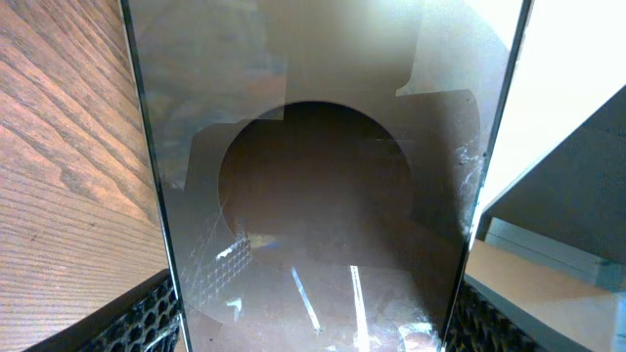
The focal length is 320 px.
What's the depth of the spot at pixel (144, 148) in this frame?
Answer:
260 millimeters
Need to know how much deeper the spot at pixel (91, 114) is than the spot at pixel (165, 323).
Answer:
123 millimeters
Depth check: is the spot at pixel (252, 327) in front of the spot at pixel (124, 202) from the camera's point of view? True or false?
Answer:
true
Is the spot at pixel (272, 155) located more distant from the camera compared to the spot at pixel (132, 148)? True or false?
Answer:
false
how far between the spot at pixel (124, 202) and the spot at pixel (132, 148)
Answer:
49 millimeters
